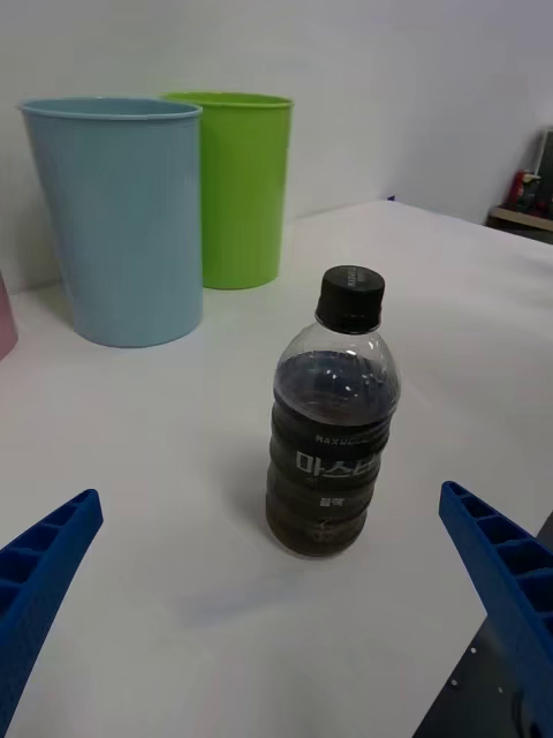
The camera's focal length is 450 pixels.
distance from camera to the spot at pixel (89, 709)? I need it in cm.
22.0 centimetres.
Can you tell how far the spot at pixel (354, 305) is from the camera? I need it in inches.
8.1 inches.
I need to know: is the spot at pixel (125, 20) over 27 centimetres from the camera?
Yes.
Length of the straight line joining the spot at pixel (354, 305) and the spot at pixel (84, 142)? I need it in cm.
29.6 centimetres.
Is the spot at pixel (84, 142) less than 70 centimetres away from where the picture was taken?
Yes.
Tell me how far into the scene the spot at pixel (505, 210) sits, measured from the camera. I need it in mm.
1529 millimetres.
